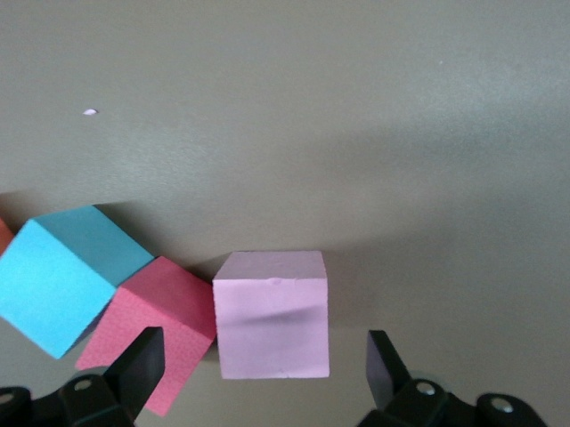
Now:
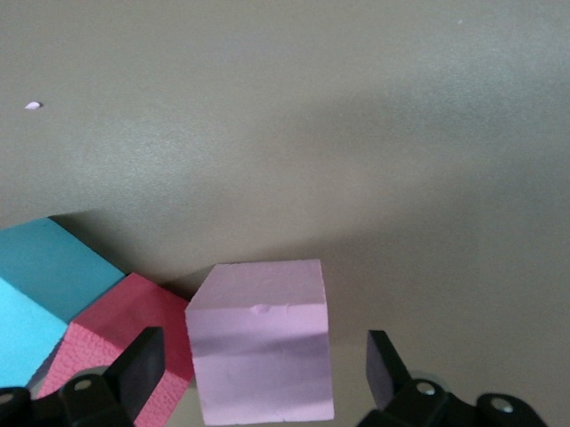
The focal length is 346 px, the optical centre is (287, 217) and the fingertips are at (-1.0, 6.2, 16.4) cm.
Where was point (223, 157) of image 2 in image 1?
[244, 161]
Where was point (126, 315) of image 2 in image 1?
[160, 286]
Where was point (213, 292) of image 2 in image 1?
[234, 269]
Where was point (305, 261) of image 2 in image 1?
[308, 251]
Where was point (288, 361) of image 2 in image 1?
[294, 325]
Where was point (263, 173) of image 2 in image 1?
[277, 177]
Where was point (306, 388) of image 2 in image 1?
[308, 350]
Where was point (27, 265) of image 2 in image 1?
[82, 240]
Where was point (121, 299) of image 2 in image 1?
[154, 275]
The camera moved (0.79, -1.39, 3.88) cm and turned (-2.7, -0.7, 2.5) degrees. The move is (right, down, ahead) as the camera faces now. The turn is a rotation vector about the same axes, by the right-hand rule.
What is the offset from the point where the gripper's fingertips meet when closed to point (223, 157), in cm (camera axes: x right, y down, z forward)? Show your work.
In image 1: (244, 161)
Lens distortion: small
With the camera's turn undone = (244, 161) rotated by (2.7, 0.7, -2.5) degrees = (245, 146)
Parallax in x = 245 − 223 = 22 px
Pixels from centre = 245 − 287 = -42 px
Depth = (focal length × move right − pixels from centre × move ahead) / parallax = (346 × 0.79 − (-42) × 3.88) / 22 = (273.34 − (-162.96)) / 22 = 436.3 / 22 = 19.8 cm
Right of the camera = (x − centre x) × depth / focal length = (223 − 287) × 19.8 / 346 = -3.7 cm
Down from the camera = (y − centre y) × depth / focal length = (157 − 217) × 19.8 / 346 = -3.4 cm
Offset = (right, down, depth) − fingertips = (-3.7, -3.4, 19.8) − (-1.0, 6.2, 16.4) = (-2.7, -9.6, 3.4) cm
Between the fingers? no
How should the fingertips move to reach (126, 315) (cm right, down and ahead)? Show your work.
In image 1: (160, 286)
Lens distortion: small
With the camera's turn undone = (160, 286) rotated by (2.7, 0.7, -2.5) degrees = (169, 274)
Parallax in x = 169 − 126 = 43 px
Pixels from centre = 169 − 287 = -118 px
Depth = (focal length × move right − pixels from centre × move ahead) / parallax = (346 × 0.79 − (-118) × 3.88) / 43 = (273.34 − (-457.84)) / 43 = 731.18 / 43 = 17.0 cm
Right of the camera = (x − centre x) × depth / focal length = (126 − 287) × 17.0 / 346 = -7.9 cm
Down from the camera = (y − centre y) × depth / focal length = (315 − 217) × 17.0 / 346 = 4.8 cm
Offset = (right, down, depth) − fingertips = (-7.9, 4.8, 17.0) − (-1.0, 6.2, 16.4) = (-6.9, -1.4, 0.6) cm
Between the fingers? no
